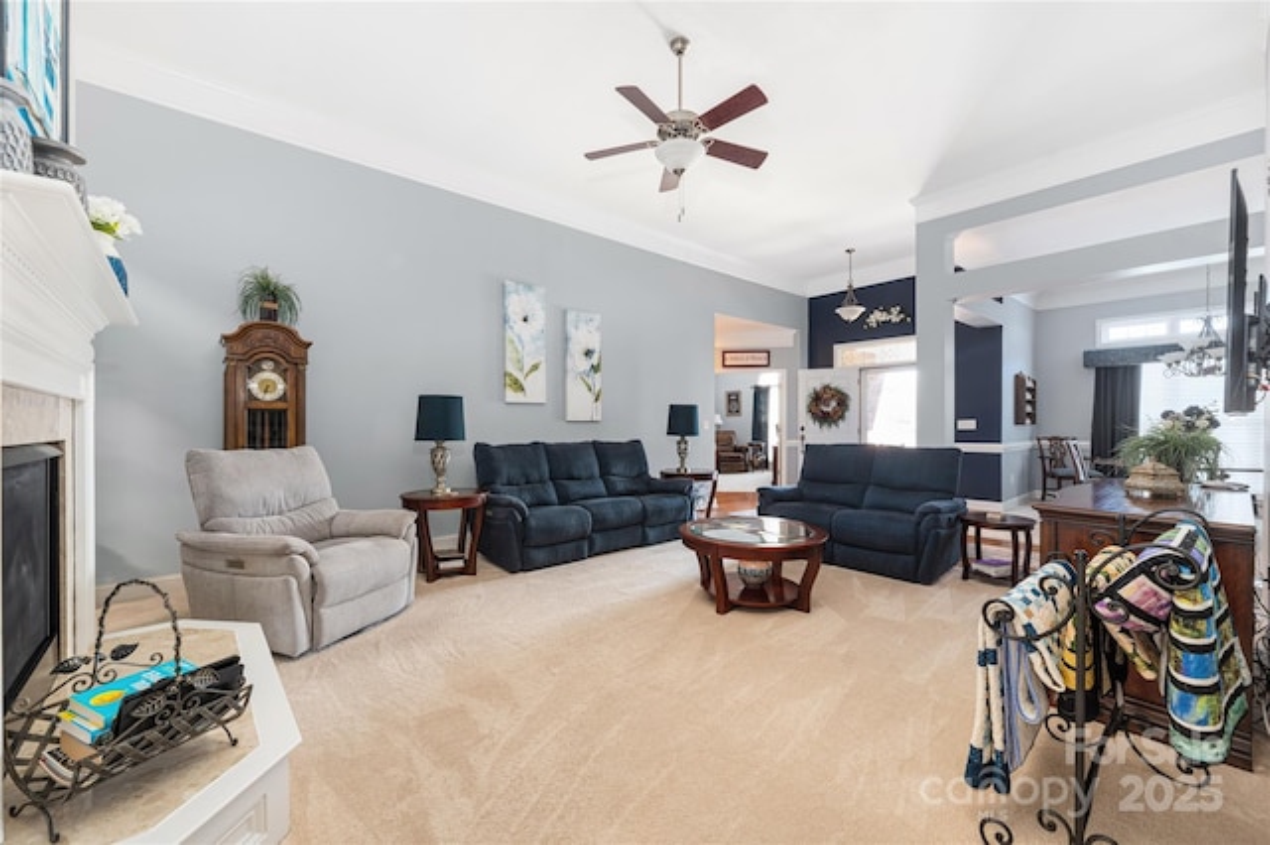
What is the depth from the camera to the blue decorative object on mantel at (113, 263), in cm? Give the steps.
Edge pixels: (96, 231), (127, 295)
True span across the view ≈ 22.4 cm
Span in pixels = √((127 - 96)² + (295 - 231)²) = 71 px
Focal length ≈ 550 px
Depth = focal length × true span / span in pixels = 550 × 22.4 / 71 = 173.5 cm
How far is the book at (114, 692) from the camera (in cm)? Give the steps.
Edge pixels: (61, 719), (197, 668)
True span across the view ≈ 31.7 cm
Span in pixels = √((197 - 61)² + (719 - 668)²) = 145 px
Depth = focal length × true span / span in pixels = 550 × 31.7 / 145 = 120.2 cm
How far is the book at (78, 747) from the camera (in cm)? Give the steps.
Edge pixels: (60, 734), (97, 754)
True span across the view ≈ 8.6 cm
Span in pixels = √((97 - 60)² + (754 - 734)²) = 42 px
Depth = focal length × true span / span in pixels = 550 × 8.6 / 42 = 112.6 cm
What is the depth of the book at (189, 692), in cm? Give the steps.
Edge pixels: (116, 715), (244, 668)
True span across the view ≈ 30.8 cm
Span in pixels = √((244 - 116)² + (715 - 668)²) = 136 px
Depth = focal length × true span / span in pixels = 550 × 30.8 / 136 = 124.6 cm
